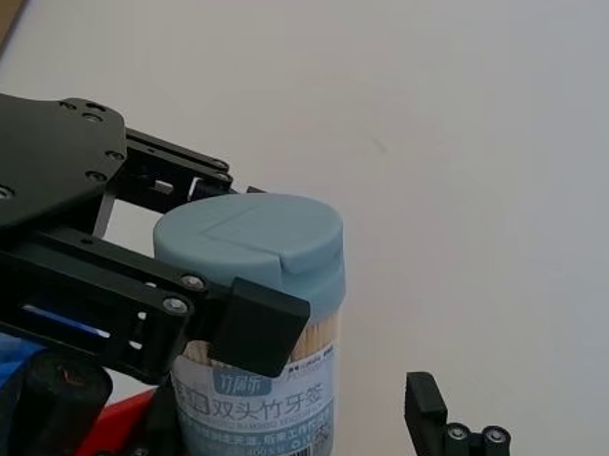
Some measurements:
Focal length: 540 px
3D distance between the point at column 80, row 336 and the point at column 584, row 281 - 0.405 metres
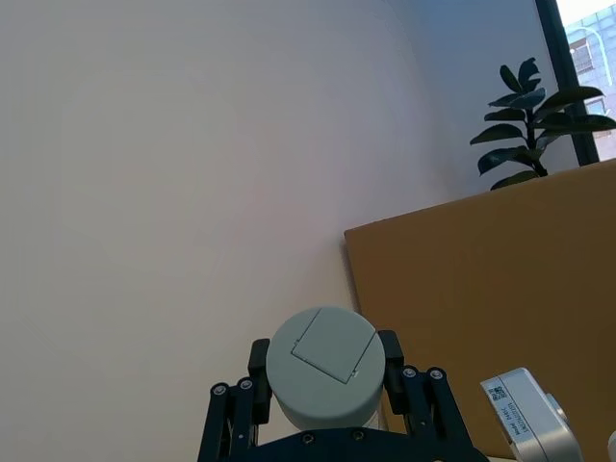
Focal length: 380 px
3D distance between the point at column 461, row 117 and the point at column 231, row 333 - 1.640 metres
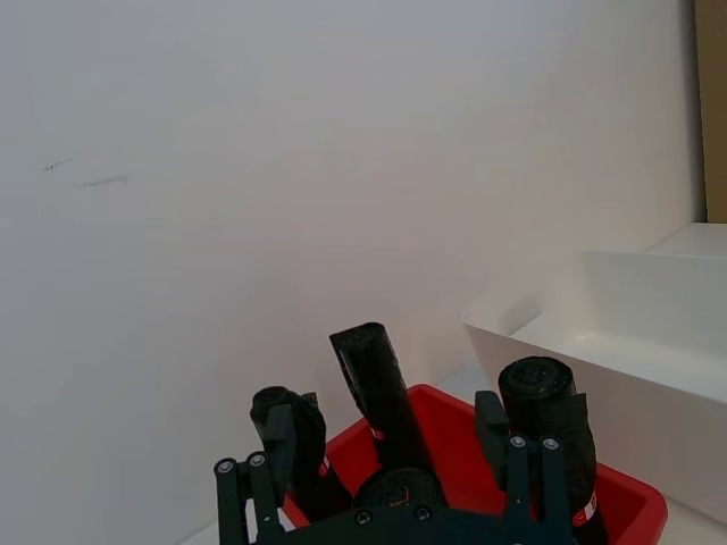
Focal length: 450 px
3D distance between the point at column 702, row 479 and the point at column 28, row 276 - 0.534 metres
